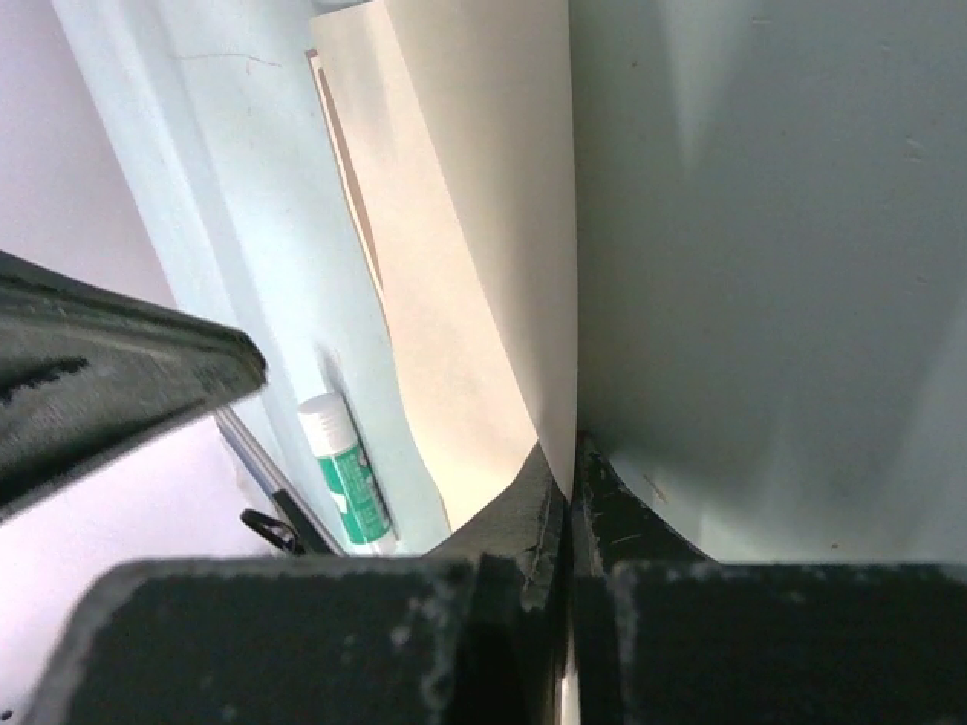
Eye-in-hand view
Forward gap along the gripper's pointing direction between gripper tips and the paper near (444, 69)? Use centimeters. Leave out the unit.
3.1
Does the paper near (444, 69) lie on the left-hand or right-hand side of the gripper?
left
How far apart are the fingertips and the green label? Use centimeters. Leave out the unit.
16.9
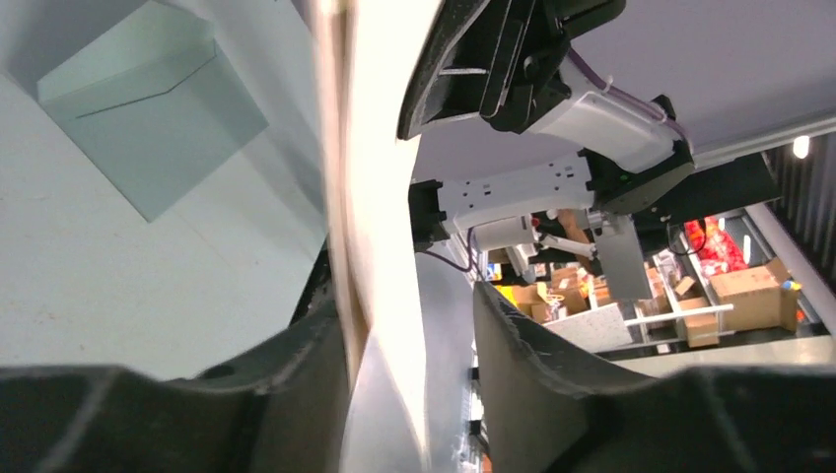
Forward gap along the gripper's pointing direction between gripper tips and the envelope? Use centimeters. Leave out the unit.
26.4
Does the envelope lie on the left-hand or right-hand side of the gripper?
left
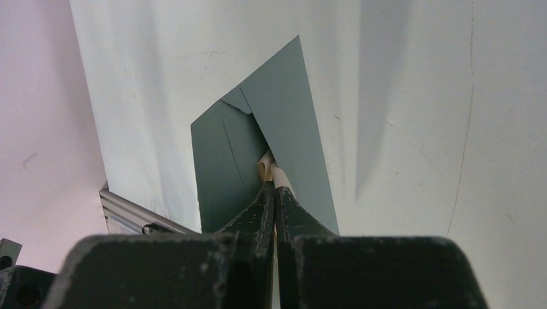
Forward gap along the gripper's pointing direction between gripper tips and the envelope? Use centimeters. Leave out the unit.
3.5
